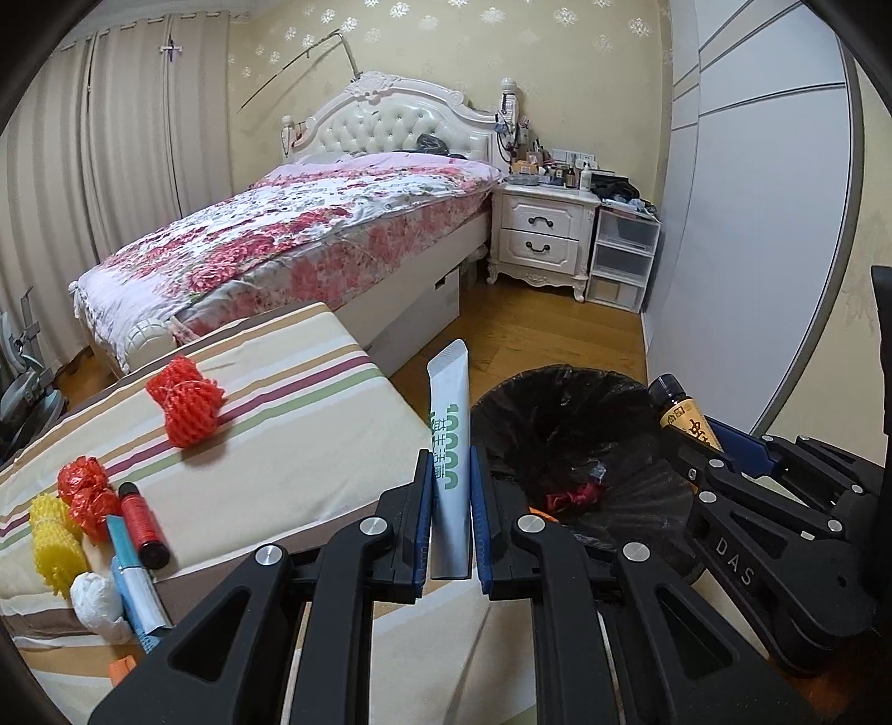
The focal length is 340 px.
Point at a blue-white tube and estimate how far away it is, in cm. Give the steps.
Location: (450, 394)
Edges: (434, 459), (469, 459)
Size in the image = 469 − 434 = 35 px
Real size ≈ 1.2 cm
Distance from the camera = focal length × real size ÷ size in the image = 340 × 1.2 ÷ 35 = 11.7 cm
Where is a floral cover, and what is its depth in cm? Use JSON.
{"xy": [320, 232], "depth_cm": 70.2}
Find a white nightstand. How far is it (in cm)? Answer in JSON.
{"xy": [543, 227], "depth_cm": 154.4}
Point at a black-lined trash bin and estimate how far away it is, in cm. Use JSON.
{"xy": [568, 434], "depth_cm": 39.8}
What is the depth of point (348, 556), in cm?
6.3
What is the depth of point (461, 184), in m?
1.25
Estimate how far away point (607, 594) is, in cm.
5.8
